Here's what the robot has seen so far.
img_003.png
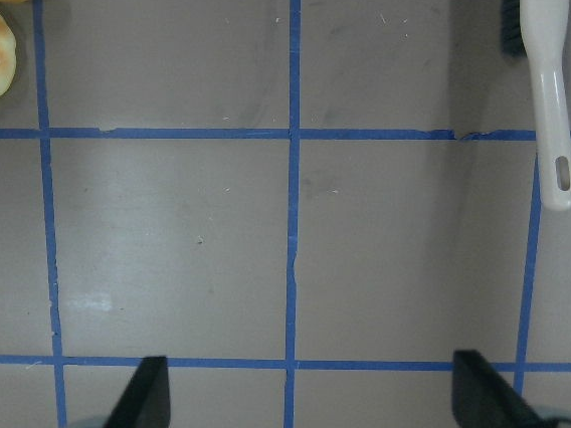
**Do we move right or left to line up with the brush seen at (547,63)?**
Right.

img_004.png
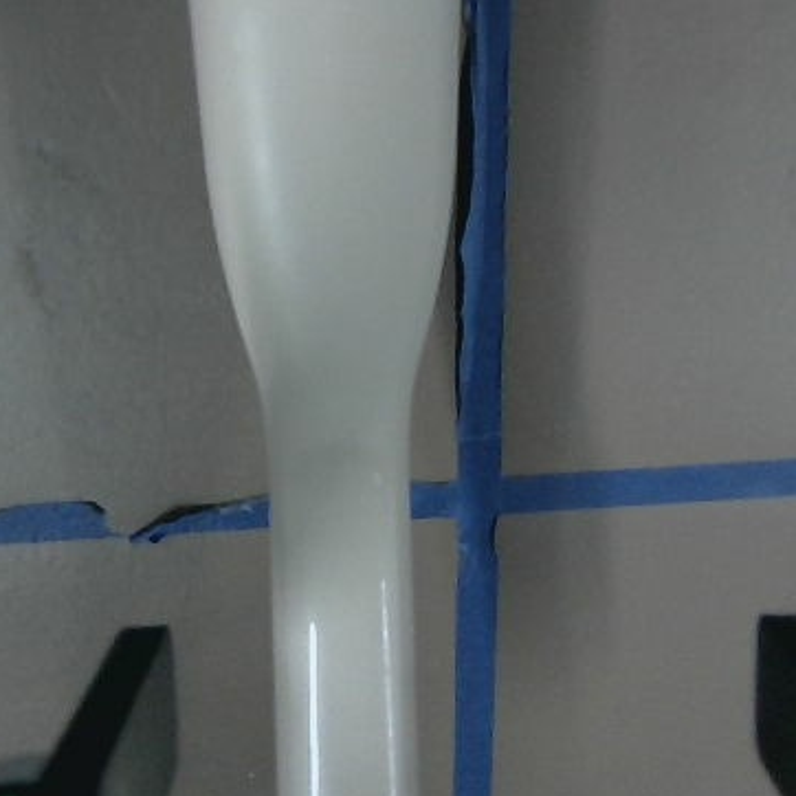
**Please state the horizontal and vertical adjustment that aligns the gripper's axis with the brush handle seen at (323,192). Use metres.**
Left: 0.021m and up: 0.072m.

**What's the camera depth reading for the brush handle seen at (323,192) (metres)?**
0.151m.

